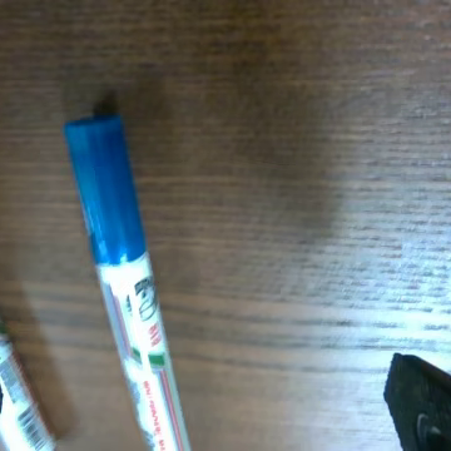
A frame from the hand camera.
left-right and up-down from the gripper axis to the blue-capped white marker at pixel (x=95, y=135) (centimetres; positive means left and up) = 2.5, 4.9
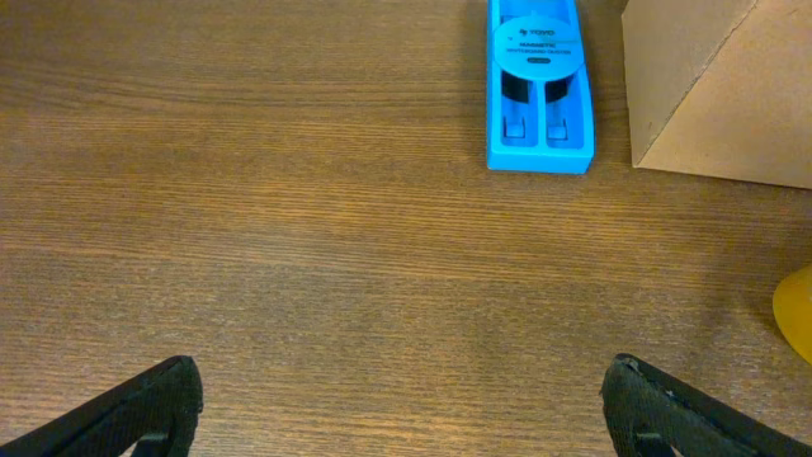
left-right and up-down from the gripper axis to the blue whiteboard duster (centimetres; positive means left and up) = -7.2, 3.9
